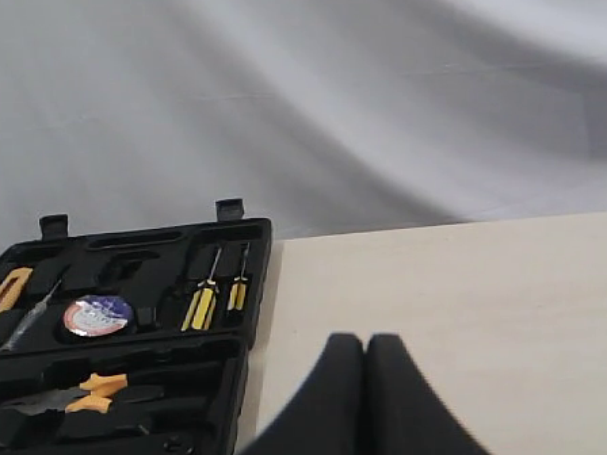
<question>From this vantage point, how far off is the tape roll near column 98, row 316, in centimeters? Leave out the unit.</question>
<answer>53.9</answer>
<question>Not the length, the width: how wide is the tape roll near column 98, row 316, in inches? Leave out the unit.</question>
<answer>2.1</answer>
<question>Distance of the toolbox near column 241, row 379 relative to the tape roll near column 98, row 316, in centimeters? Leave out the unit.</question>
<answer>15.4</answer>
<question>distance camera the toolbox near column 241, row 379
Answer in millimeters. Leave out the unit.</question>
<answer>459</answer>
